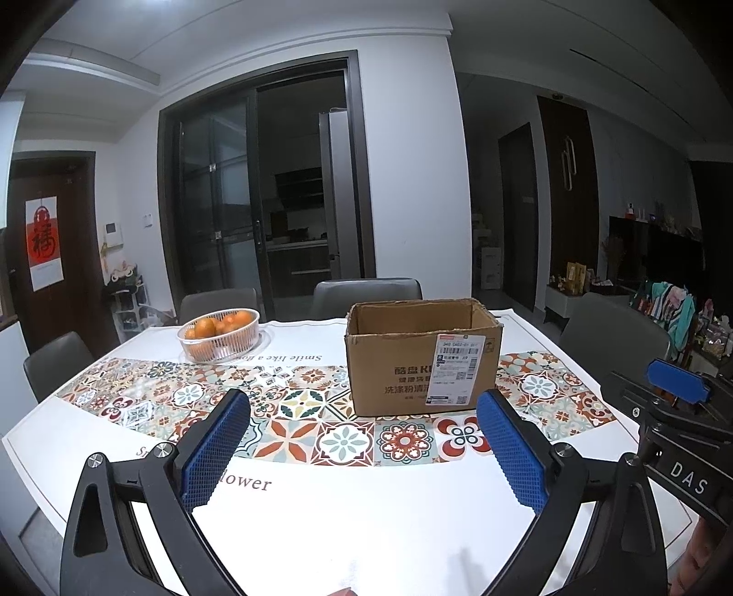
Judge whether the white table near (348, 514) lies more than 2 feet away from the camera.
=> no
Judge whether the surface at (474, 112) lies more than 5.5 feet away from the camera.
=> yes
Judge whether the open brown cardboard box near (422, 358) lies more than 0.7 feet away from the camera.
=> yes
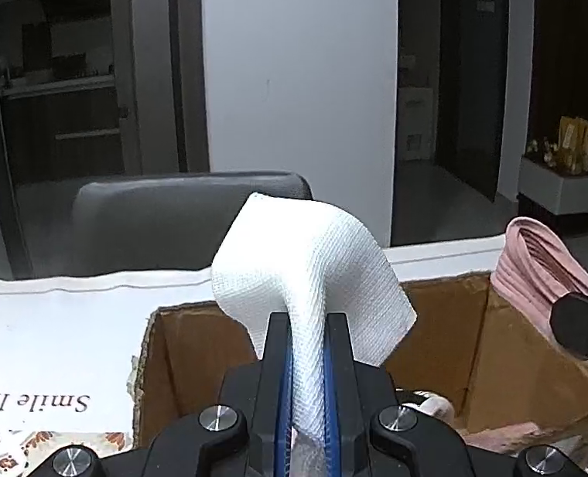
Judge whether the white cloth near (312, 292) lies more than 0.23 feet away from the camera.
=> yes
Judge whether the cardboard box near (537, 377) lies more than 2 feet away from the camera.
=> no
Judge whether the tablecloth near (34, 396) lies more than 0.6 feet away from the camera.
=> yes
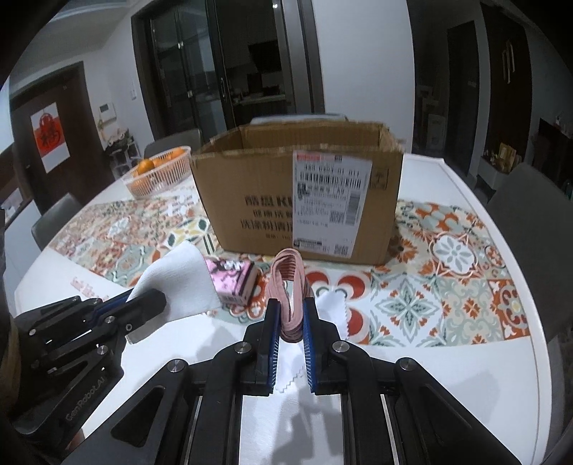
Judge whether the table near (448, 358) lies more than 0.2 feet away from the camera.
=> yes
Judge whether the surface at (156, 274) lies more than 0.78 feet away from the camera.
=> no
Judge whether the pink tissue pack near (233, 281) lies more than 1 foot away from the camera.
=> no
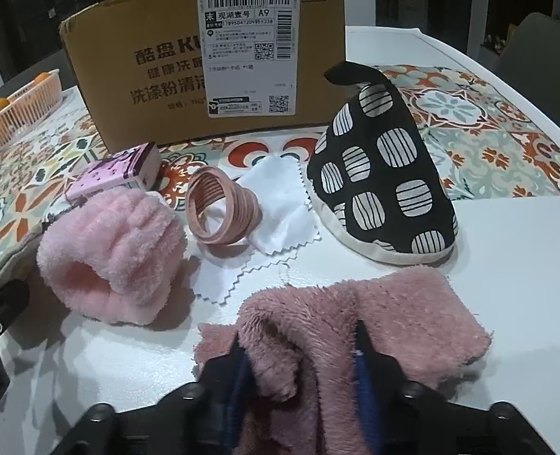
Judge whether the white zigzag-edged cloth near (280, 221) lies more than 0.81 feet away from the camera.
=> no
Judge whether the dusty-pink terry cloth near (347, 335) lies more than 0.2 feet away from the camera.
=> yes
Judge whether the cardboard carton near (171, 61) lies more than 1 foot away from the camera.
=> no
